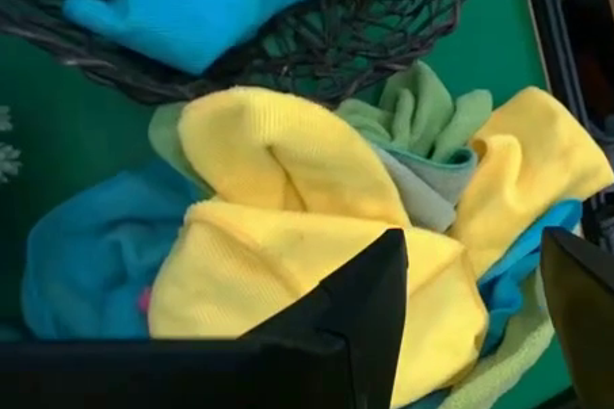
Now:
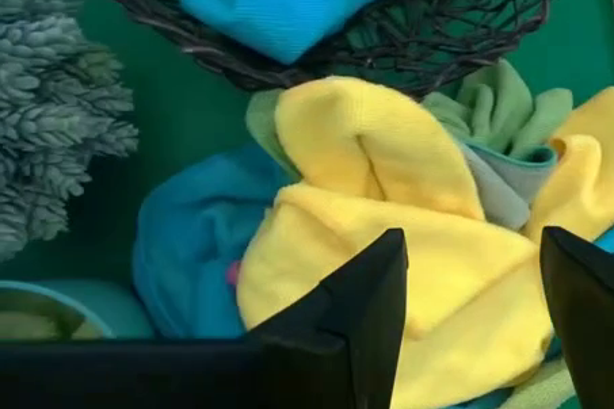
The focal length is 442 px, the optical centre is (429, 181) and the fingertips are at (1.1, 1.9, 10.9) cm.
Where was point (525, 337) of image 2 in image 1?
[459, 336]
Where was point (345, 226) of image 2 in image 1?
[262, 240]
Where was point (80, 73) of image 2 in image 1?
out of view
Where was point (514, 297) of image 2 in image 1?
[445, 297]
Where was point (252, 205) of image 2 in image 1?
[163, 225]
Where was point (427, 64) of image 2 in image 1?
[345, 70]
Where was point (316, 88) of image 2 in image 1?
[221, 100]
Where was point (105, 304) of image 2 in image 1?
out of view
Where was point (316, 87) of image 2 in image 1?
[221, 98]
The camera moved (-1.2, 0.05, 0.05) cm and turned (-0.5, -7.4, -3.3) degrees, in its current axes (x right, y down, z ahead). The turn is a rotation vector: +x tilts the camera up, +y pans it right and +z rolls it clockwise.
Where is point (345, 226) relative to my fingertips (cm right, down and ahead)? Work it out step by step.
In image 1: (262, 240)
Lens distortion: small
Corrected for the turn = (262, 240) rotated by (0.5, 7.4, 3.3) degrees = (322, 226)
Shift in x = 322 - 345 = -23 px
Pixels from centre = 322 - 429 = -107 px
Depth = (focal length * move right - pixels from centre * move ahead) / shift = (442 * (-1.2) - (-107) * 0.05) / (-23) = (-530.4 - (-5.35)) / (-23) = -525.05 / (-23) = 22.8 cm
Right of the camera = (x - centre x) * depth / focal length = (345 - 429) * 22.8 / 442 = -4.3 cm
Down from the camera = (y - centre y) * depth / focal length = (226 - 181) * 22.8 / 442 = 2.3 cm
Offset = (right, down, depth) - fingertips = (-4.3, 2.3, 22.8) - (1.1, 1.9, 10.9) = (-5.4, 0.4, 11.9) cm
Between the fingers? no
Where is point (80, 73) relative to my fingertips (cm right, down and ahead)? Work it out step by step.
In image 1: out of view, so can't triangulate
Estimated depth ≈ 20.4 cm
Right of the camera ≈ -16.3 cm
Down from the camera ≈ -5.0 cm
Offset = (right, down, depth) - fingertips = (-16.3, -5.0, 20.4) - (1.1, 1.9, 10.9) = (-17.4, -6.9, 9.5) cm
Between the fingers? no
